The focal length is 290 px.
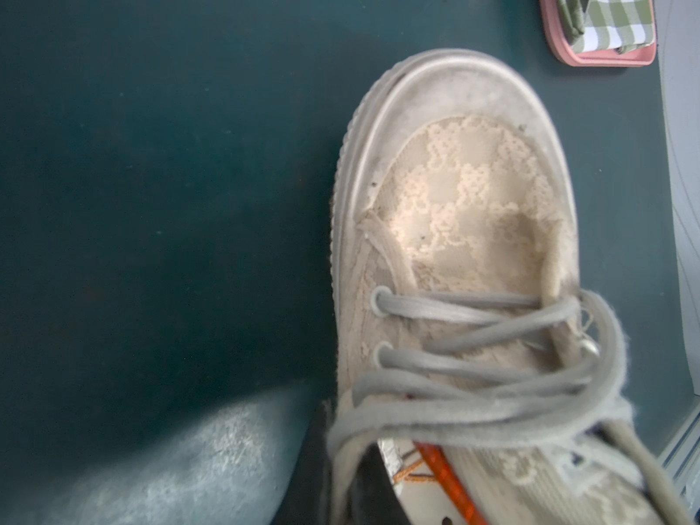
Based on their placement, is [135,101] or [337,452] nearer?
[337,452]

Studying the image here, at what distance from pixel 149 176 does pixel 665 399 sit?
54.7 cm

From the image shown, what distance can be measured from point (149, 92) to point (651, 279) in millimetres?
490

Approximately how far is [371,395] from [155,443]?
0.082 m

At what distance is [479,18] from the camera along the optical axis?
7.83 inches

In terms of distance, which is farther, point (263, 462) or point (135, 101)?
point (263, 462)

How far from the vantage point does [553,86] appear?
246 millimetres

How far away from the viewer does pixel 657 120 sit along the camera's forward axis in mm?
367

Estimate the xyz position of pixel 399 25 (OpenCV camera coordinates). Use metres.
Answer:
(0.027, -0.122, 0.161)

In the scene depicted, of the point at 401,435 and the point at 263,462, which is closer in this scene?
the point at 401,435

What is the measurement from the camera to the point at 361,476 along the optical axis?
67 mm

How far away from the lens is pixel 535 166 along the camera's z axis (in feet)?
0.415

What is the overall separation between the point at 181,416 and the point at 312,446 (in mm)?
64

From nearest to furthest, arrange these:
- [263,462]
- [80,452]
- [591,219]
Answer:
[80,452] → [263,462] → [591,219]

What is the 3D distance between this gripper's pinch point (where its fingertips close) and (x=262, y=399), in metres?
0.044

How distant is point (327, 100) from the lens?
138mm

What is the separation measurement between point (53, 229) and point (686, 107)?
2.173ft

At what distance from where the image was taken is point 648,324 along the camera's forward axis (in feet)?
1.122

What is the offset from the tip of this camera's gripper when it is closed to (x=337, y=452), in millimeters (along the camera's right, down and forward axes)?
(0, -5, -23)

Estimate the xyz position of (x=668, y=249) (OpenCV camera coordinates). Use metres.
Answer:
(0.396, -0.016, 0.380)

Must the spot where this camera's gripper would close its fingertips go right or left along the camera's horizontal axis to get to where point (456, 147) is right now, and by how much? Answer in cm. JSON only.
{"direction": "right", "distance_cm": 4.7}

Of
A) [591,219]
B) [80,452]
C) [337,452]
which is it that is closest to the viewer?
[337,452]

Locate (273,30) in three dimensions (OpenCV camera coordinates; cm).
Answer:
(-3.4, -9.6, 12.7)

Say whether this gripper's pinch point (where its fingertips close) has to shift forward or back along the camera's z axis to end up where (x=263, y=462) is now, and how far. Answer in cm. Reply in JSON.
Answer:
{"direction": "forward", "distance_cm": 2.8}

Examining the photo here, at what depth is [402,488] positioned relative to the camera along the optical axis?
4.70 inches

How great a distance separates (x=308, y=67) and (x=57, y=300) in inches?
5.10

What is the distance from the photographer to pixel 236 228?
0.119 meters
